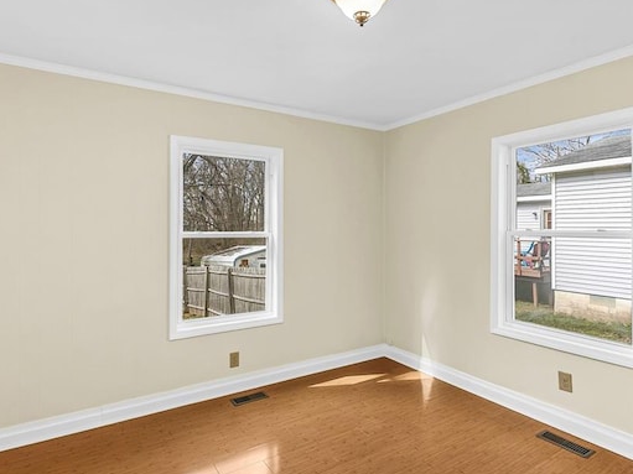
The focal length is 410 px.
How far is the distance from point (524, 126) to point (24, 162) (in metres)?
3.49

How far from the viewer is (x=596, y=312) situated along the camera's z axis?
282 cm

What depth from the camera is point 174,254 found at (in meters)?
3.21

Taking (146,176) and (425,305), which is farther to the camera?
(425,305)

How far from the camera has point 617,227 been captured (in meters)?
2.69

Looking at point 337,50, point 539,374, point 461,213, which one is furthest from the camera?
point 461,213

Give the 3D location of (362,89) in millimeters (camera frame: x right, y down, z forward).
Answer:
(364, -1171, 3261)

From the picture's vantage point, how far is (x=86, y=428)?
9.35 feet

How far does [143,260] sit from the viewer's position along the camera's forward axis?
3.09 m

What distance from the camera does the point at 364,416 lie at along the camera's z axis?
10.0 ft

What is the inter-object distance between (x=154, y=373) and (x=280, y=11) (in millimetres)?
2641

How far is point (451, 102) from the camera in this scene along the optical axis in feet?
11.7

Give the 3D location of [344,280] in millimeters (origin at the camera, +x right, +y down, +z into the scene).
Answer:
(287, 435, 4172)

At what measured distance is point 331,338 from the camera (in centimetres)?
409

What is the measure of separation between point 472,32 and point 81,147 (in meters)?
2.62

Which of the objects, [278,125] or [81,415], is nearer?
[81,415]

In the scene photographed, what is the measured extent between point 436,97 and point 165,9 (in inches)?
87.9

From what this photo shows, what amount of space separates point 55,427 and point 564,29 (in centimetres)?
395

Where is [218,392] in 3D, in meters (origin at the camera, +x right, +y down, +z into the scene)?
(-0.80, 1.27, 3.39)

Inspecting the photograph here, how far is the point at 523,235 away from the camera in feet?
10.6

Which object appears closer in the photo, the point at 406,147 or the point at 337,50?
the point at 337,50

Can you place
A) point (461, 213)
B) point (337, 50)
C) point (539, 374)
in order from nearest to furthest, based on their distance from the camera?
point (337, 50), point (539, 374), point (461, 213)

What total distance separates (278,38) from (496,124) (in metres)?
1.90
